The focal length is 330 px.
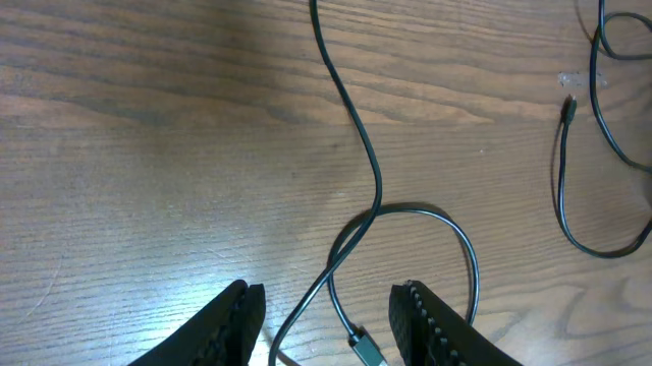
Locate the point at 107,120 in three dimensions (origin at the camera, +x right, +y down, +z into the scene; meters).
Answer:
(-0.129, -0.037, 0.192)

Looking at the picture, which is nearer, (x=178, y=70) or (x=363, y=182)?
(x=178, y=70)

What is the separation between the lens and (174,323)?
0.20 m

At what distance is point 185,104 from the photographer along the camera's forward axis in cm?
20.8

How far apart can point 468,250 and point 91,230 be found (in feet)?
0.90

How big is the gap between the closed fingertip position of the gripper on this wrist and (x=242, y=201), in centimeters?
13.8

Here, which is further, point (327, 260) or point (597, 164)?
point (597, 164)

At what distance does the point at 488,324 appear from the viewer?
0.30 m

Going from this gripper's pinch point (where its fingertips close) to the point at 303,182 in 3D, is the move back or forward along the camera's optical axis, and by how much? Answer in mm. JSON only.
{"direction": "forward", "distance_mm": 140}

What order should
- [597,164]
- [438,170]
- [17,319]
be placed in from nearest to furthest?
[17,319], [438,170], [597,164]

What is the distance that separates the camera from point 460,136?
0.29 metres

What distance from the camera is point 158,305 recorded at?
7.81 inches

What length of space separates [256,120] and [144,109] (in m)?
0.07

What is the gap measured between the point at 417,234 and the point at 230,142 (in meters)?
0.16

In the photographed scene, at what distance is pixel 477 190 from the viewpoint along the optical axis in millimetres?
296

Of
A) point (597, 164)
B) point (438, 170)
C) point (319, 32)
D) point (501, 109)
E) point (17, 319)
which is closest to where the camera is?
point (17, 319)

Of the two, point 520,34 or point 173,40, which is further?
point 520,34

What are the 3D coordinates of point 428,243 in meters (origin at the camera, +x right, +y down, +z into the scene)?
(0.083, 0.050, 0.274)

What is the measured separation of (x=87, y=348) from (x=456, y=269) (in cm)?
26.7

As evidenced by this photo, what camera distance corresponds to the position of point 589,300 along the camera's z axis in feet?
1.15

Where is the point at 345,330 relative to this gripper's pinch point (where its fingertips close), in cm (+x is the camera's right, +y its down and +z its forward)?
(1.4, 7.5, 14.9)

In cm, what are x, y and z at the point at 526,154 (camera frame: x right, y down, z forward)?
(19.3, -2.9, 32.1)

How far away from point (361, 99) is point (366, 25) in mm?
60

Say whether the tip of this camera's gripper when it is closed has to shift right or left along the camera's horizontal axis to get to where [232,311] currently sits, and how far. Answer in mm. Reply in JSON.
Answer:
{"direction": "left", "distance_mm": 22}

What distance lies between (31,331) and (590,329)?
1.564 ft

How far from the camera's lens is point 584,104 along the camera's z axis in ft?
1.17

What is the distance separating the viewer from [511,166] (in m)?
0.31
